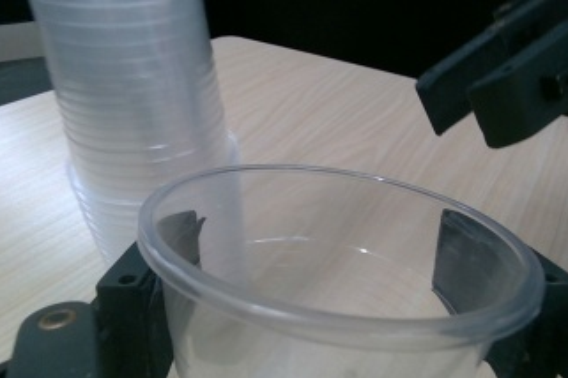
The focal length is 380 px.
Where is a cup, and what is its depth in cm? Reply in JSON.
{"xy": [321, 332], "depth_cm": 5.5}
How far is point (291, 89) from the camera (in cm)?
45.5
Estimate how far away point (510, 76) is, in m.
0.110
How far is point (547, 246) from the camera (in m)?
0.256
